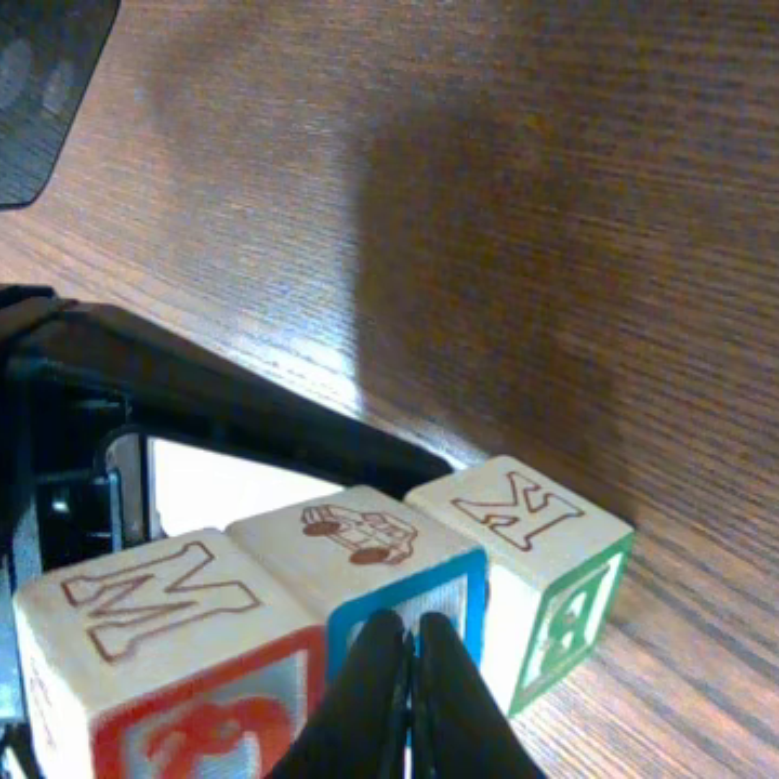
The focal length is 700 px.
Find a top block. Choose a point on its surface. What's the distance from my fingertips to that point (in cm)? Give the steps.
Where the fingertips would meet: pixel (403, 645), depth ≈ 9.5 cm
Top block: pixel (557, 544), depth ≈ 11.6 cm
Forward = object depth - fingertip depth = 11.6 - 9.5 = 2.1 cm
Right of the fingertips ≈ 2.5 cm
Down from the fingertips ≈ -0.9 cm
Total distance = √(forward² + right² + down²) = √(2.1² + 2.5² + (-0.9)²) = 3.4 cm
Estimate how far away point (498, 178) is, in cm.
13.3
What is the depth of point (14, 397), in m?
0.104
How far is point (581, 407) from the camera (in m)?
0.130
